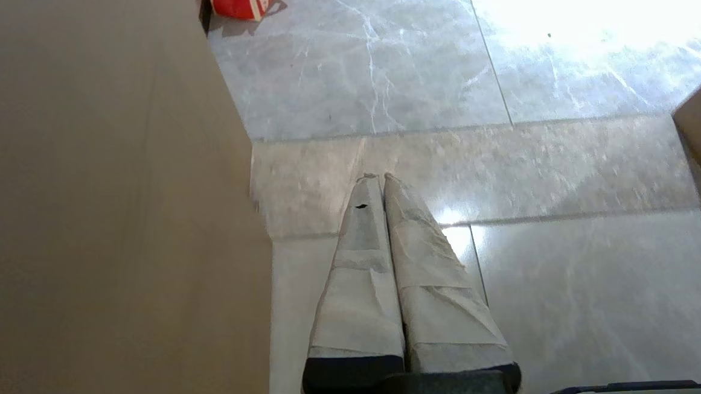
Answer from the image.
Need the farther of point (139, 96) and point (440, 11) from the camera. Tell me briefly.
point (440, 11)
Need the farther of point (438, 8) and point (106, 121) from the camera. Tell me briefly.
point (438, 8)
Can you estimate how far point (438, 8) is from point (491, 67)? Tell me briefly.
Around 26.8 cm.
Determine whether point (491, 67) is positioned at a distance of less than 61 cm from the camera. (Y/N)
N
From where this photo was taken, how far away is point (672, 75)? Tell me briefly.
Looks like 98.7 cm.
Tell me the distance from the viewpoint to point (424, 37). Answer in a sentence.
It's about 109.2 cm away.
